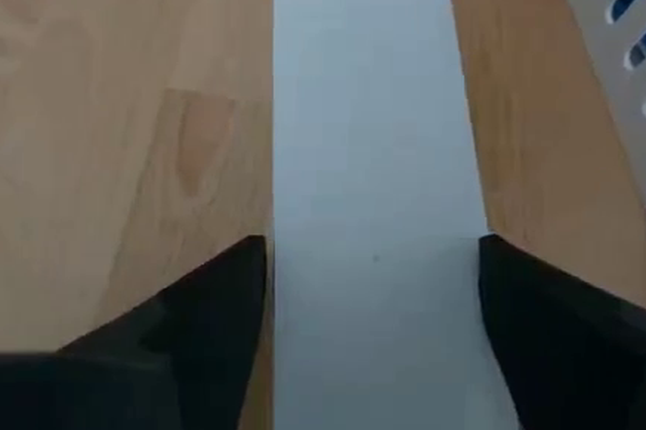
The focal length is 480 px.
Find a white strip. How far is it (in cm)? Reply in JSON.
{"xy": [386, 374], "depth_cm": 9.5}
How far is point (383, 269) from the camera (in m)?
0.102
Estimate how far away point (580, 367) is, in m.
0.068
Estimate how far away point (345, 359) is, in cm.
9.6
